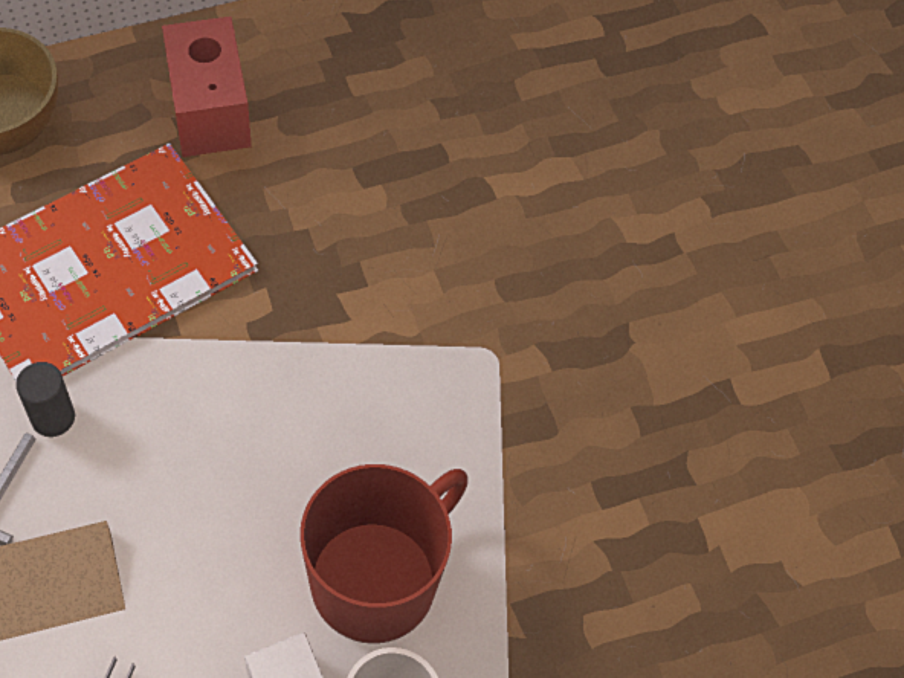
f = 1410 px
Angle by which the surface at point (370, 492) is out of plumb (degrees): 3
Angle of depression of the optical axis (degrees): 61
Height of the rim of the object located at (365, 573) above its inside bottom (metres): 0.084
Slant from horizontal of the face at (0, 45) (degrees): 78
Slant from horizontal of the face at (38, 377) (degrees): 0
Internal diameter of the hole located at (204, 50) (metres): 0.026
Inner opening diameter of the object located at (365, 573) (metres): 0.088
